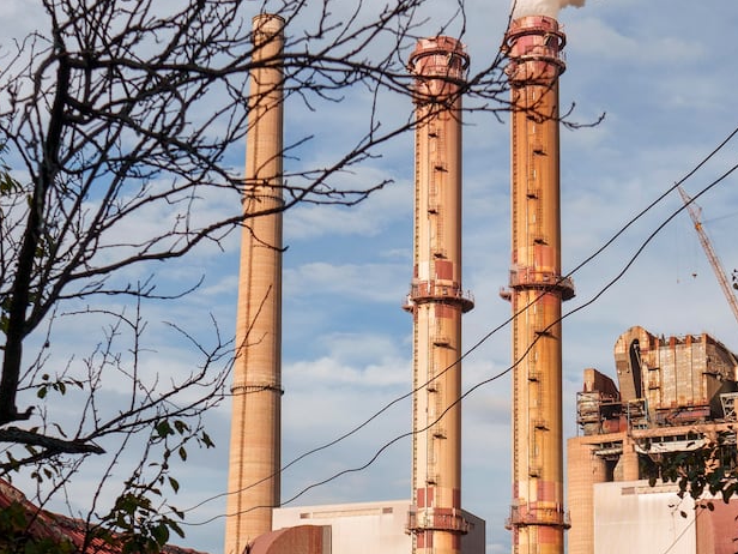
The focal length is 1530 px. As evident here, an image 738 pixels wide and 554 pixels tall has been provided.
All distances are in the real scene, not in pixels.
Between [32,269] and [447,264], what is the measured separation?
47.9 m

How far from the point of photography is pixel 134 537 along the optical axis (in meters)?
6.94

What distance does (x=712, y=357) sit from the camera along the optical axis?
56994 millimetres

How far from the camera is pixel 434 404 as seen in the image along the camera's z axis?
54.5 meters

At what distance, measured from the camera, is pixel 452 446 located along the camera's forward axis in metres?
54.0

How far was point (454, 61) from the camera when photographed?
28.1ft

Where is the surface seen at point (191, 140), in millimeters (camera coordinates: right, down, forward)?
(-746, -569, 6498)

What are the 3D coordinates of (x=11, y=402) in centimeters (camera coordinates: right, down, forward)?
(-140, 49, 602)

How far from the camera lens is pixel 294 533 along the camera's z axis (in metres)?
29.7

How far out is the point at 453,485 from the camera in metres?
53.1

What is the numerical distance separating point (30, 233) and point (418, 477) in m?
47.9

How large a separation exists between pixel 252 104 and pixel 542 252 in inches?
1828

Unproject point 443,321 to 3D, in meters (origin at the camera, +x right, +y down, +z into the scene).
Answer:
(2.66, 1.60, 53.92)

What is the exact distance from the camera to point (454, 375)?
5528cm

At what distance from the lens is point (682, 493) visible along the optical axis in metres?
11.1
